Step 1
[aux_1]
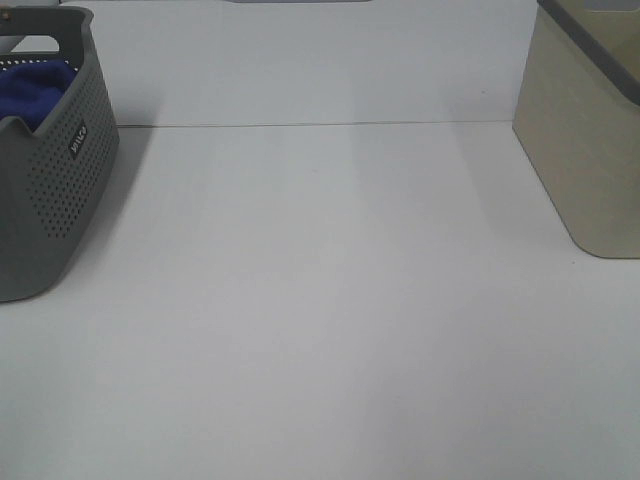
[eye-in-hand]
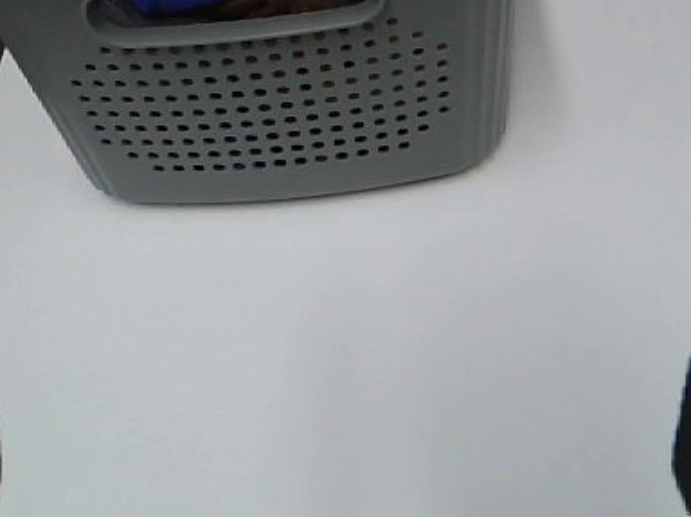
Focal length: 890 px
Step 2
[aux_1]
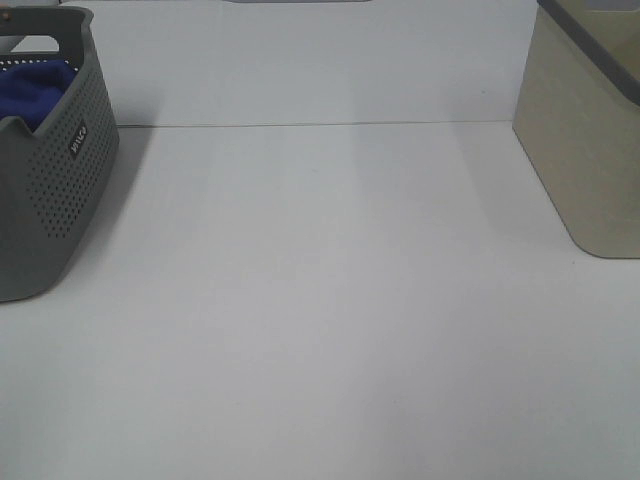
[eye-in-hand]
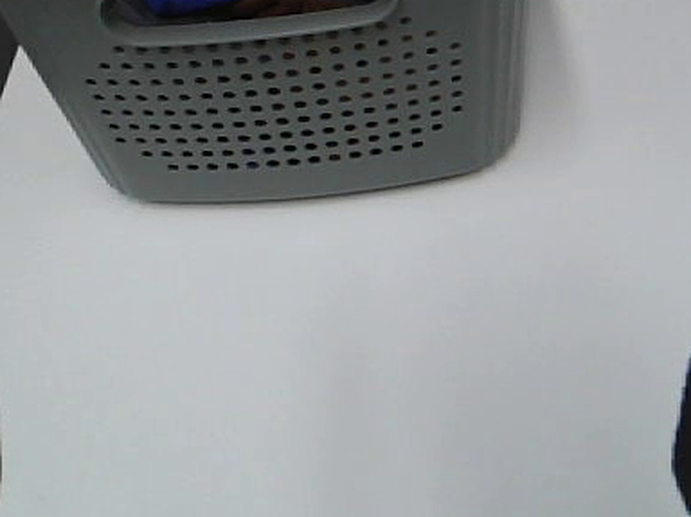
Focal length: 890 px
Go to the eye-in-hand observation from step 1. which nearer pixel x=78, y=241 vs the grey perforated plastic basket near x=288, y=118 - the grey perforated plastic basket near x=288, y=118
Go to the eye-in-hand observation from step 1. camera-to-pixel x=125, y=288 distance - 18 in
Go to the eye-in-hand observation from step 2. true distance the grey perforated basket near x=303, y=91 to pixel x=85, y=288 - 6 in
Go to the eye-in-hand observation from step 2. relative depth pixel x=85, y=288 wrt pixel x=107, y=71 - 3 in
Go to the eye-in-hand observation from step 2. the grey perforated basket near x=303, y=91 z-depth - 15 in
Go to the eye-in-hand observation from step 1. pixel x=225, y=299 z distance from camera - 17 in
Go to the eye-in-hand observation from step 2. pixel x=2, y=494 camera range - 16 in
